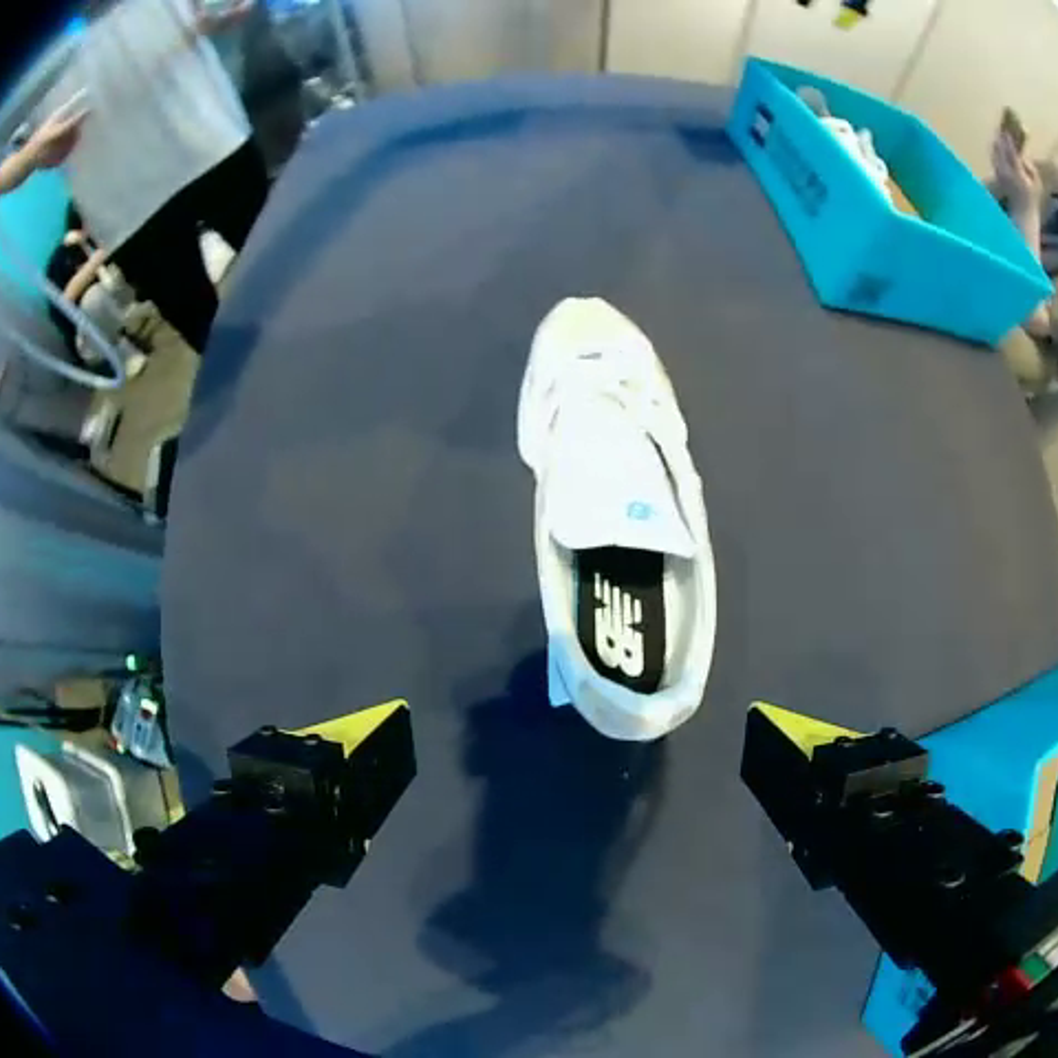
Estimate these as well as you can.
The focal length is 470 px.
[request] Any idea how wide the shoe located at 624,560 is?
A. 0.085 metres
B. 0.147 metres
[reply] A. 0.085 metres
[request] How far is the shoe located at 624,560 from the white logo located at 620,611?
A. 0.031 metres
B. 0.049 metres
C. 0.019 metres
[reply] A. 0.031 metres
